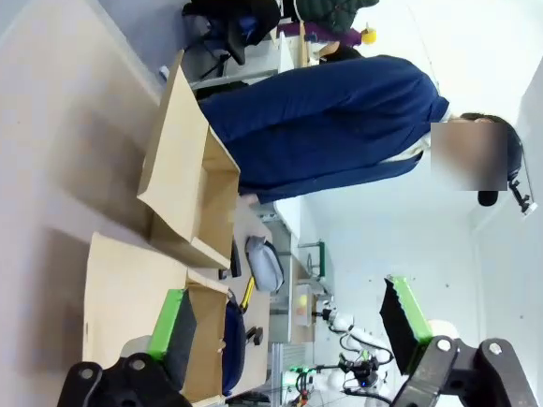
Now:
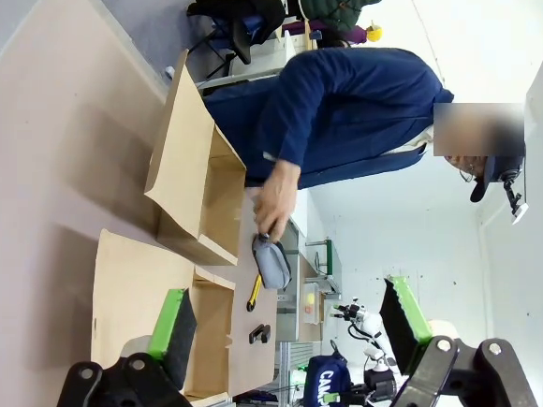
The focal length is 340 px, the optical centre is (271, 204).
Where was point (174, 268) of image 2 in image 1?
[167, 271]
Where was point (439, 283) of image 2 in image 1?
[432, 286]
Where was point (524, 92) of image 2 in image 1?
[519, 95]
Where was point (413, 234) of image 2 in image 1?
[406, 236]
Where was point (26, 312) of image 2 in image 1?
[18, 316]
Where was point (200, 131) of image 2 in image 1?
[194, 133]
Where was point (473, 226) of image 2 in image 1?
[466, 229]
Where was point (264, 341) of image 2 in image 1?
[257, 343]
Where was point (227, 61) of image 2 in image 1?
[221, 61]
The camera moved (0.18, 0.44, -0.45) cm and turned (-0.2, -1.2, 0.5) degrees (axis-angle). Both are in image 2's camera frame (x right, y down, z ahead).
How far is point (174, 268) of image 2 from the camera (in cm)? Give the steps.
In image 1: (167, 271)
Lens distortion: small
Corrected for the turn = (167, 271) rotated by (0.2, 1.2, -0.5) degrees = (175, 270)
Shift in y = 270 - 268 = 2 px, too small to triangulate
Depth ≈ 48.3 cm
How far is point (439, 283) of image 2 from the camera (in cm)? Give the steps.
In image 1: (432, 286)
Lens distortion: too large to triangulate
Depth ≈ 310.4 cm
